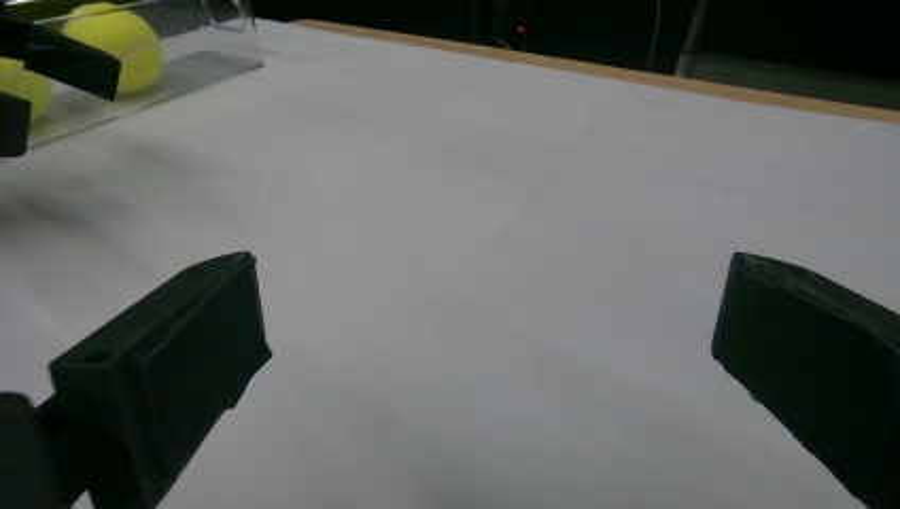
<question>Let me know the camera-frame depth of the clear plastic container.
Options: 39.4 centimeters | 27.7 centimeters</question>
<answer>39.4 centimeters</answer>
